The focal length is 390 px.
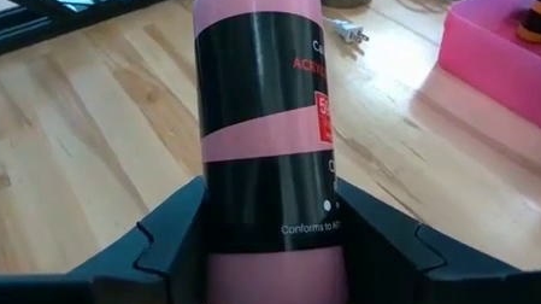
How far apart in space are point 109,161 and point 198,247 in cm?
30.6

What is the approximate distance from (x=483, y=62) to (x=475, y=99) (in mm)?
40

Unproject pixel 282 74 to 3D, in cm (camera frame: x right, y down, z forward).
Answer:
(0.2, -1.7, 8.3)

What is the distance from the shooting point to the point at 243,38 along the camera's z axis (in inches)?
3.27

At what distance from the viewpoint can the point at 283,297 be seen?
7.9 centimetres

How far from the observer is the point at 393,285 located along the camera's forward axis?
0.073 metres

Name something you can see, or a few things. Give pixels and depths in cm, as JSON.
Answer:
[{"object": "pink paint bottle", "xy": [265, 132], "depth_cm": 8.1}]

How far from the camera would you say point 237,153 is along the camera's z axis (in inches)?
3.23

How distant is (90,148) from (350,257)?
33.0 centimetres

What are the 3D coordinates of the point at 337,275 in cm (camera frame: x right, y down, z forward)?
(1.4, 2.6, 8.7)

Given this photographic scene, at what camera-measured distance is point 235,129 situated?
0.083 metres

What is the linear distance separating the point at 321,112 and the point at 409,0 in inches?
21.90

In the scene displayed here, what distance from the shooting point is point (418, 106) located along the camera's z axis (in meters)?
0.420

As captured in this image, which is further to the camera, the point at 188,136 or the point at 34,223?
the point at 188,136

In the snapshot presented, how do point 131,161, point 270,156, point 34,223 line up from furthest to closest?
point 131,161
point 34,223
point 270,156

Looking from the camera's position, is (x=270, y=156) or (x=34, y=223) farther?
(x=34, y=223)

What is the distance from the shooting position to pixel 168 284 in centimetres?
5.6

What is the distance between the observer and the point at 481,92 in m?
0.441
